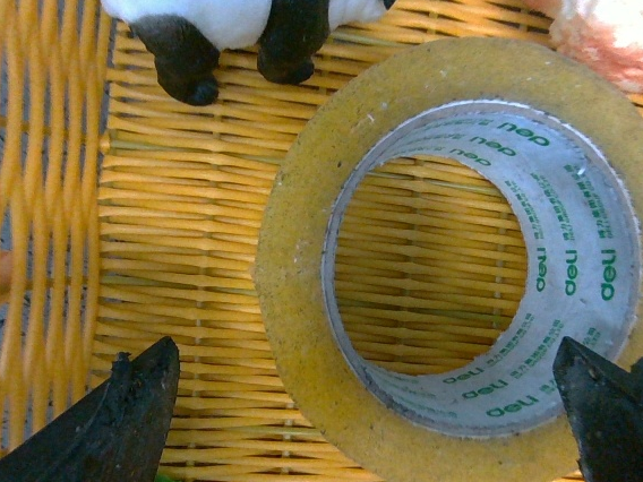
- Looking at the wrist camera feed, what's the up/down separation between the tape near [296, 282] and the gripper's pointing line? I need it in cm. Count down as positive.
= -1.4
- Figure out whether the tape near [296, 282] lies left or right of the hand.
= left
- How far must you still advance to be level with the tape near [296, 282]? I need it in cm.
= 0.8
